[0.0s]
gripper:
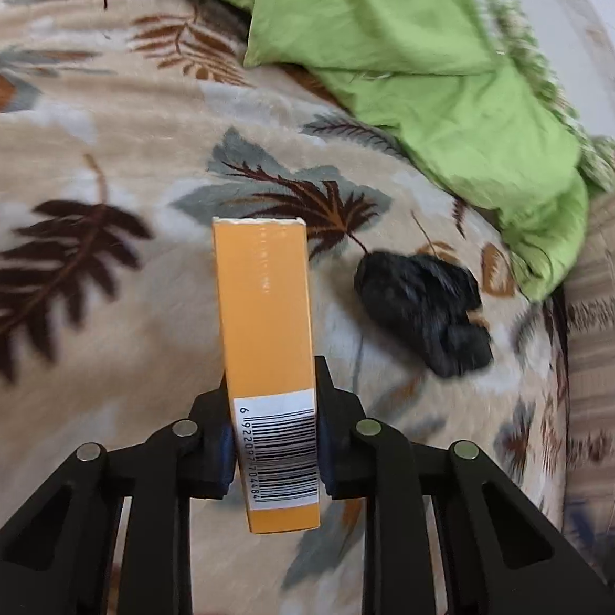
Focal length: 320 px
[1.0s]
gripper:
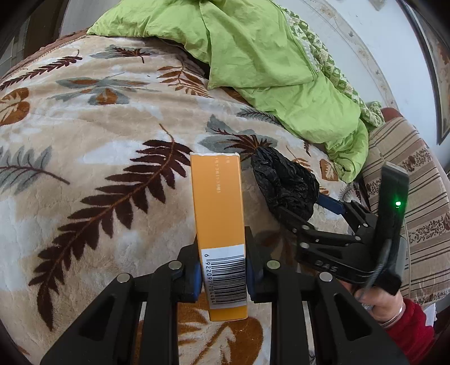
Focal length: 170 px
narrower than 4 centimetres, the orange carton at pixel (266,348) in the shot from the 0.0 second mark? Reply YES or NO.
YES

